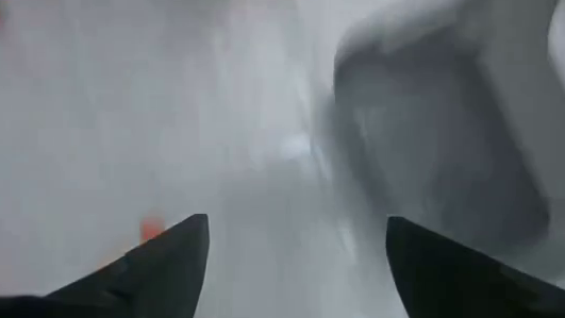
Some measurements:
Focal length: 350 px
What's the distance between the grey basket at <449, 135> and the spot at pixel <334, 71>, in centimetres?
~10.2 centimetres
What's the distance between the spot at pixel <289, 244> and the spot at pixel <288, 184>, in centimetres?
~4.7 centimetres
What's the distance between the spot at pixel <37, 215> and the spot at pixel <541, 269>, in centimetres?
~38.0 centimetres
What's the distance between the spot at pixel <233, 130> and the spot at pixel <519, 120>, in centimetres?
~22.3 centimetres
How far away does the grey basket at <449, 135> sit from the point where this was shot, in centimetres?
Its depth is about 27.5 centimetres.
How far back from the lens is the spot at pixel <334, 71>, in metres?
Roughly 0.276 metres.
